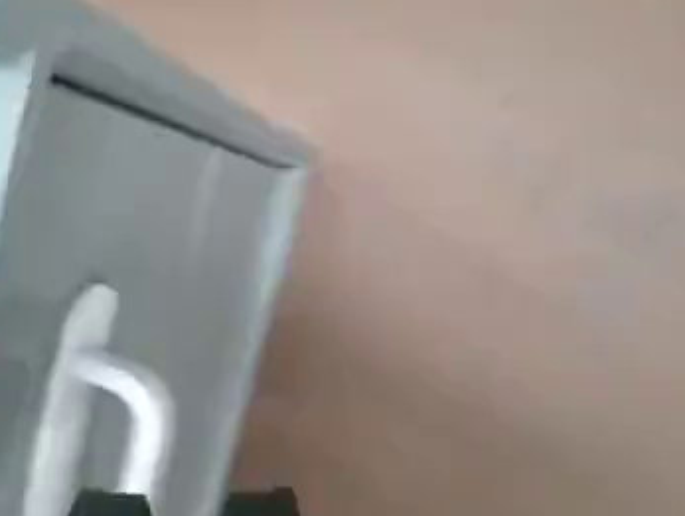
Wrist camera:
Roughly how much farther back than the handle at column 149, row 422 is the spot at pixel column 413, row 491 (centimeters)? -> ~25.3 centimeters
What depth would a depth sensor at the camera report for the spot at pixel column 303, row 339 (centimeters)? -> ~46.5 centimeters
How far off is the spot at pixel column 147, row 390 from whoever took this picture (centimeters)? -> ~21.0 centimeters
is the spot at pixel column 478, row 384 further away than 19 centimeters from cam -> yes
Given 16 centimeters, is the spot at pixel column 233, row 242 nearer the camera than that? -> no
Give me the range from the camera to the spot at pixel column 235, row 26. I need it in centimeters. -> ~46.1 centimeters
I'd like to know the distance between the spot at pixel column 233, row 242 and the handle at column 149, row 422. I need it in centimeters. -> ~17.0 centimeters
Compute the depth of the spot at pixel column 528, row 42 in camera coordinates. I need it in centimeters. -> ~44.3 centimeters
